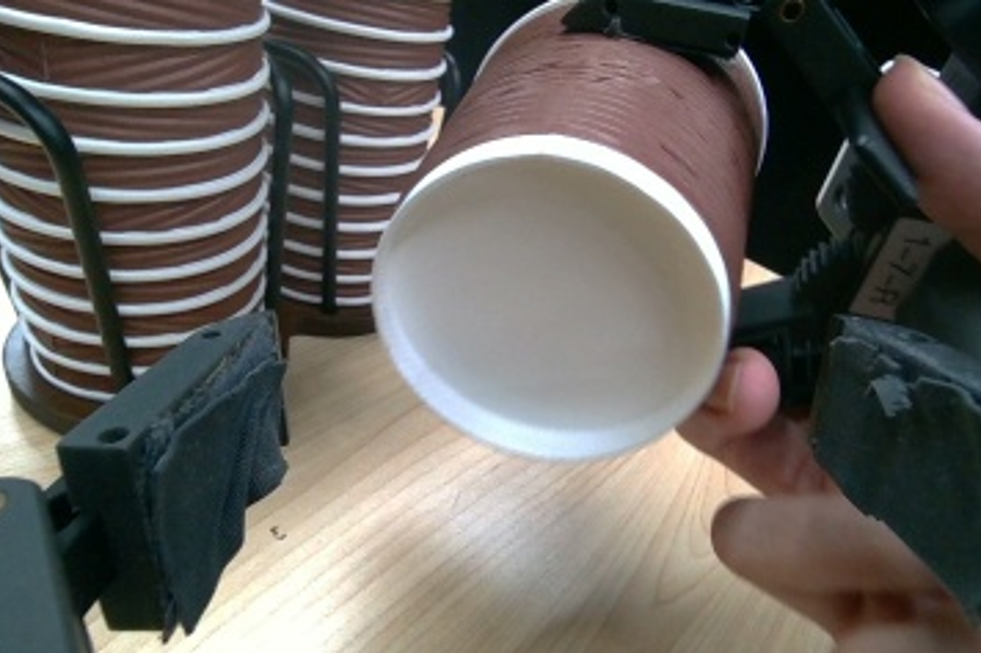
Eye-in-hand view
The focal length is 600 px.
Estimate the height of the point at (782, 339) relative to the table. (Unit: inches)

4.4

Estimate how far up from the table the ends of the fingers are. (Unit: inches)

4.7

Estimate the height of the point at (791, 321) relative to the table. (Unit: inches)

4.6

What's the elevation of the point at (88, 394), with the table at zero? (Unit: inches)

0.6

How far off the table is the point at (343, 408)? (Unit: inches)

0.0

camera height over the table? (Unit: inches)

7.4

